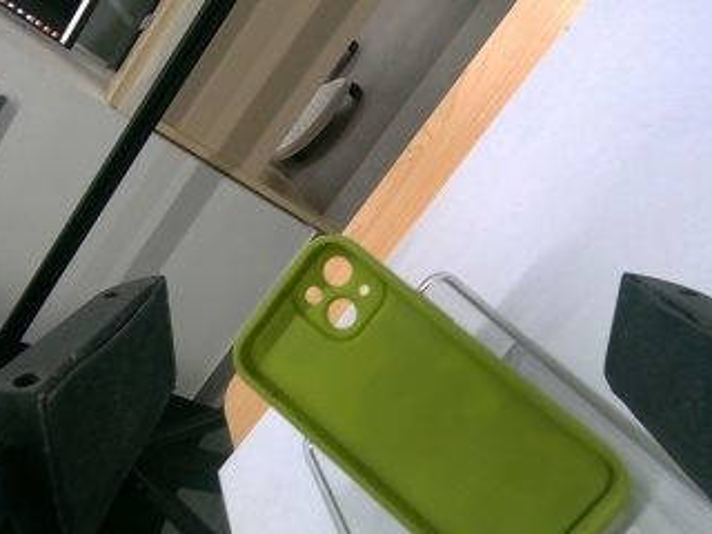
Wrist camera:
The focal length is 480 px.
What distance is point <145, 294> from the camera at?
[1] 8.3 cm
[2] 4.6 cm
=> 1
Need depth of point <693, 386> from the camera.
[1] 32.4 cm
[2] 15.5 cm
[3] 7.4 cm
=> 3
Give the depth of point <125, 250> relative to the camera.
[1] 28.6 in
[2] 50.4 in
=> 2
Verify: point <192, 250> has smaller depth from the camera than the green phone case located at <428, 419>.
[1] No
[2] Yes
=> 1
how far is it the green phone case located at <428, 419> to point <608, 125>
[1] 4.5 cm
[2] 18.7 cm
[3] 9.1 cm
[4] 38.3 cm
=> 2
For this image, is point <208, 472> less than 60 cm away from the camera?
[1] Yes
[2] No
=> 2
